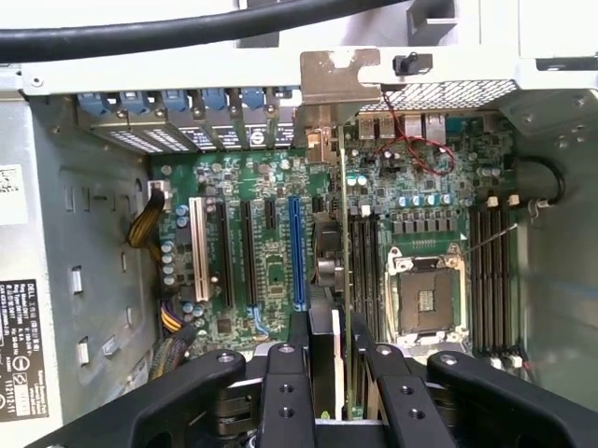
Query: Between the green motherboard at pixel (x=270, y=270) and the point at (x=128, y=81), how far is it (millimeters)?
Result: 197 millimeters
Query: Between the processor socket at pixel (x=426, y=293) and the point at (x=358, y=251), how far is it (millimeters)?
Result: 75 millimeters
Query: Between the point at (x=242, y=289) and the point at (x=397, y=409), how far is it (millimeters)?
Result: 249 millimeters
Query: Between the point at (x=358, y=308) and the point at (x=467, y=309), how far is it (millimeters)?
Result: 104 millimeters
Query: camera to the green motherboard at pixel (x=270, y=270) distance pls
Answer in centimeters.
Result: 32.0 centimeters
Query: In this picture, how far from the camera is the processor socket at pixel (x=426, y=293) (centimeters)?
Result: 33.3 centimeters
